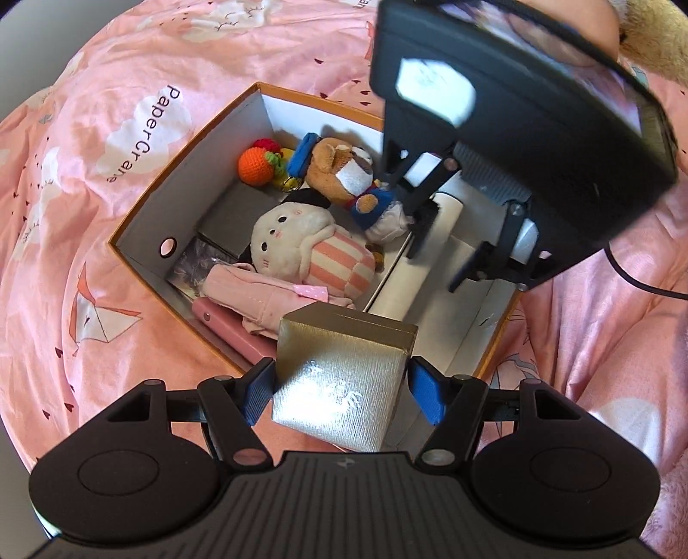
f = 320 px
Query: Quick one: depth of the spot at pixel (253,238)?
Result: 27.1 centimeters.
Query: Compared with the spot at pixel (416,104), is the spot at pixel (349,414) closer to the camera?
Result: No.
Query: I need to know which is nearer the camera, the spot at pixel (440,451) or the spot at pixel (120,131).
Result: The spot at pixel (440,451).
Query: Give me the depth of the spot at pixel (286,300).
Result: 21.1 centimeters.
